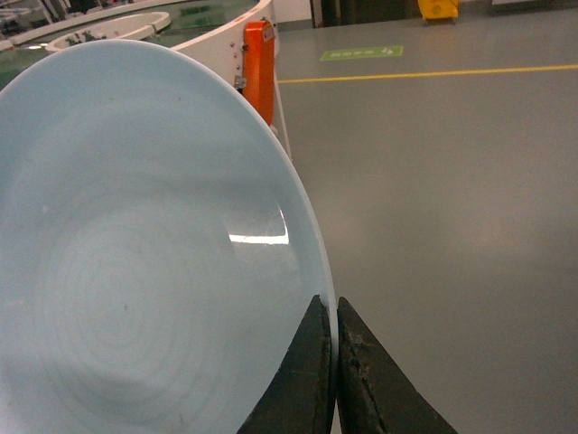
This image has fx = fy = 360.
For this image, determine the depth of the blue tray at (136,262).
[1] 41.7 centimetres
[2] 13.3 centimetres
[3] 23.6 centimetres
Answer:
[2] 13.3 centimetres
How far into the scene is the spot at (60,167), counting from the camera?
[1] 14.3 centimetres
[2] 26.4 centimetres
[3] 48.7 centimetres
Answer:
[1] 14.3 centimetres
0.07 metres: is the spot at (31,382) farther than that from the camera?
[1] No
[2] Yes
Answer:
[2] Yes
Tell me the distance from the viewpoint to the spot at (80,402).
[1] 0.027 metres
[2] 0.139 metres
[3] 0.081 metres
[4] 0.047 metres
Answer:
[2] 0.139 metres
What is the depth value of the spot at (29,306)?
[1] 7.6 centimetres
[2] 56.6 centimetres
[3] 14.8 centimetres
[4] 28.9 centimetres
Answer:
[3] 14.8 centimetres
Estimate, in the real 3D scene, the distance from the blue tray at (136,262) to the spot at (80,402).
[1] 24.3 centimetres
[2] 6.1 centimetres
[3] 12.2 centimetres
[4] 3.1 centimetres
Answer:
[2] 6.1 centimetres
